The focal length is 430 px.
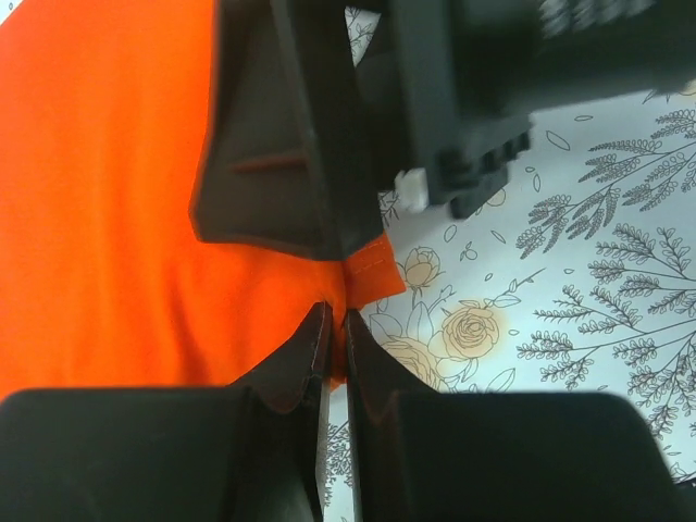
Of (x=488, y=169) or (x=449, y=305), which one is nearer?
(x=488, y=169)

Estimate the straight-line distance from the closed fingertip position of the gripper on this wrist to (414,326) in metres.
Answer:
0.069

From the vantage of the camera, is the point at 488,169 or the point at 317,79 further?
the point at 488,169

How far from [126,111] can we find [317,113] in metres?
0.147

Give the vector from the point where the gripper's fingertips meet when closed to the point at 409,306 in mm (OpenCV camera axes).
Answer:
(35, 2, 55)

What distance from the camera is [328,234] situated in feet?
0.310

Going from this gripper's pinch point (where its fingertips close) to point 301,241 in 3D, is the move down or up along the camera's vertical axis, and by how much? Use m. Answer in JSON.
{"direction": "up", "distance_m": 0.024}

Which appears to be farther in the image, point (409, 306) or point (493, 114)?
point (409, 306)

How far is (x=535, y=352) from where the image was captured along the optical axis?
0.664ft

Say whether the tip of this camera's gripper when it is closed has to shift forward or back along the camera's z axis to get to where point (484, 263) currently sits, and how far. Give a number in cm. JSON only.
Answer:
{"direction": "forward", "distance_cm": 4.8}

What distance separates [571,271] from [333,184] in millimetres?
150

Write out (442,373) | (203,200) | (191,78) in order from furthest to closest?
(442,373) → (191,78) → (203,200)

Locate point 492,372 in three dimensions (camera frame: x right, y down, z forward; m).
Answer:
(0.074, 0.052, 0.206)

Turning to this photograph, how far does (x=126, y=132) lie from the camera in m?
0.193

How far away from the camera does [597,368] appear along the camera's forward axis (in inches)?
7.90

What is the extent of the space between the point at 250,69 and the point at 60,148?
0.491ft

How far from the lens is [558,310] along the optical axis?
0.198 metres

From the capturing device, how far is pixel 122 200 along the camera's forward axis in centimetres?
18.9

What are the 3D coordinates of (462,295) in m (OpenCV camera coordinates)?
(0.058, 0.014, 0.201)

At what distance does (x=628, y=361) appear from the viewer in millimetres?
199

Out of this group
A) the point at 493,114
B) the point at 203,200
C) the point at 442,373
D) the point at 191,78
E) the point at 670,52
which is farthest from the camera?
the point at 442,373

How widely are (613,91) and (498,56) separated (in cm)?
2.6

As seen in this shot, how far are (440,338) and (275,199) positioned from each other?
0.404 ft

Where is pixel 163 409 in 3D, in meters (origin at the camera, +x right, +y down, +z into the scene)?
(-0.014, 0.011, 0.033)

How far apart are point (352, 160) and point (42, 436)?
0.257 ft

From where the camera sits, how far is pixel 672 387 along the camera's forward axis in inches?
7.82

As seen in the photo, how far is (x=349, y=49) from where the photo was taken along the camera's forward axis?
0.304ft
